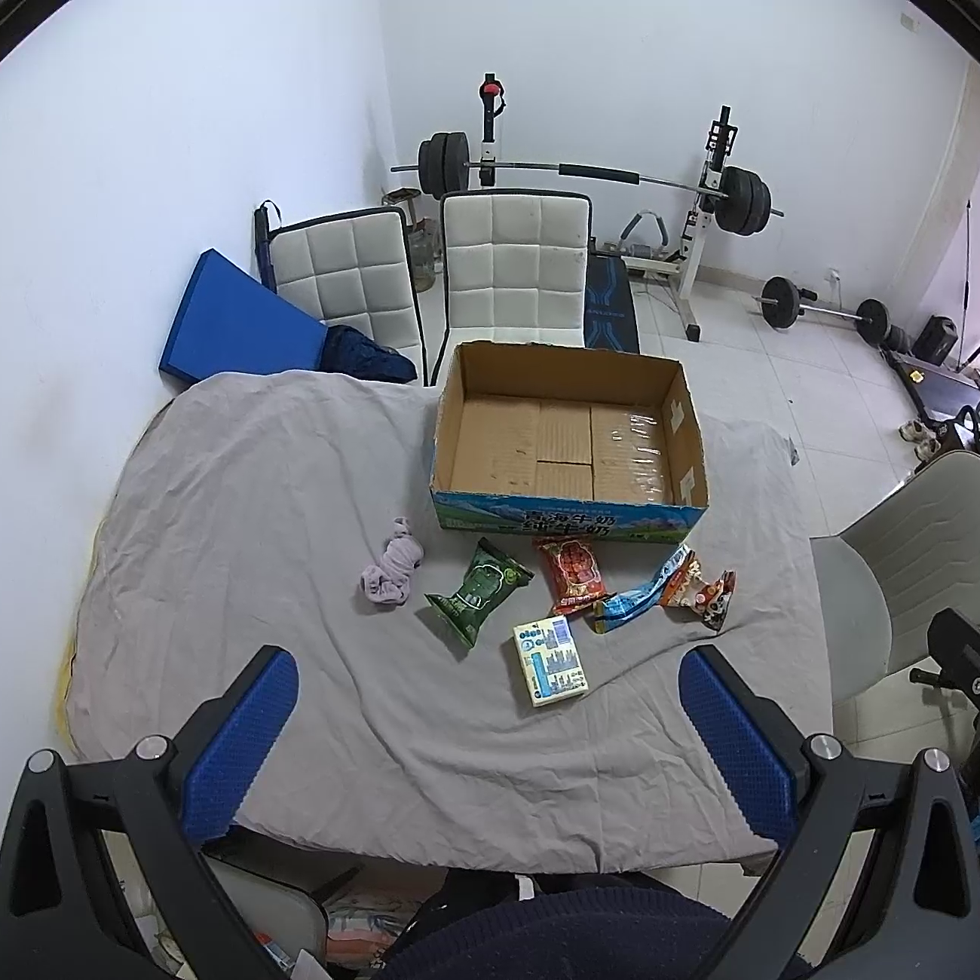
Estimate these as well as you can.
Question: Passing an item from the spot of the green packet at pixel x=477, y=592 to the spot of the blue wrapper, which image direction does it move: right or left? Format: JSON
Answer: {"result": "right"}

Question: If someone said the blue wrapper is to the right of the green packet at pixel x=477, y=592 in this photo, would they be wrong? Format: JSON
Answer: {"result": "no"}

